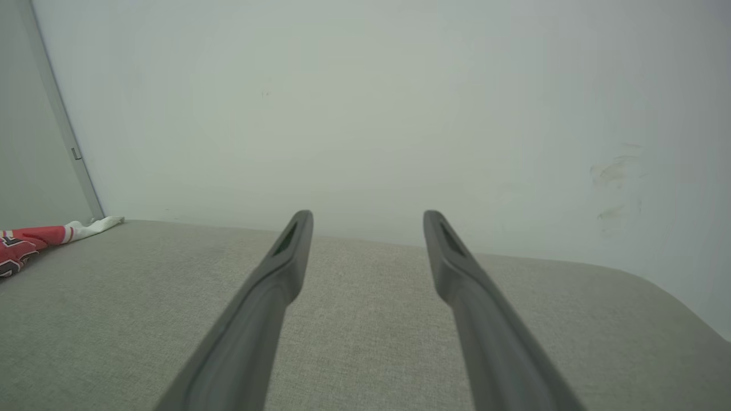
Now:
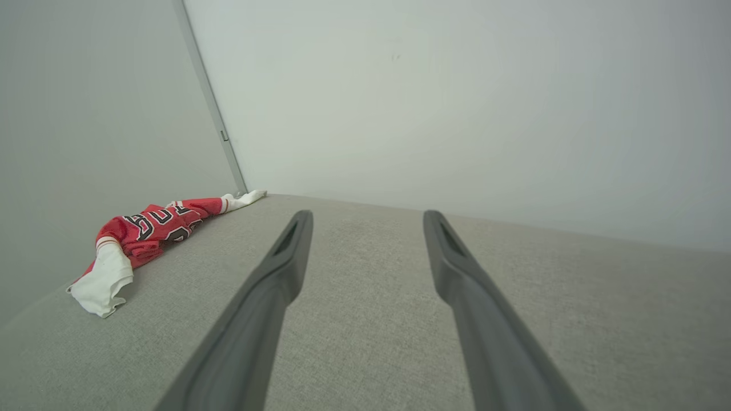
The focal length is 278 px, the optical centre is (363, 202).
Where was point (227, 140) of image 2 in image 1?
[80, 159]
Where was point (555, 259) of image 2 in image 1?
[376, 267]
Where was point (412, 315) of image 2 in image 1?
hidden
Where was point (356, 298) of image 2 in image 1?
[202, 316]
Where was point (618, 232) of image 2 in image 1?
hidden
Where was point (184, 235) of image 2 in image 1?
[13, 269]
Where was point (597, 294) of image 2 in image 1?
[396, 290]
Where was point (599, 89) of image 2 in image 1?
[420, 136]
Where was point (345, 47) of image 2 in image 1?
[216, 78]
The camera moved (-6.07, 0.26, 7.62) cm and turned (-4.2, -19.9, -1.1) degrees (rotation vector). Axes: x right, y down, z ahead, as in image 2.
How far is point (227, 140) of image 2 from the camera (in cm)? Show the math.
Same point in image 1: (80, 159)
Lens distortion: too large to triangulate
Estimated depth ≈ 95.2 cm
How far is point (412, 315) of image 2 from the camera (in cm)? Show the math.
Same point in image 1: hidden, so can't triangulate
Estimated depth ≈ 25.9 cm
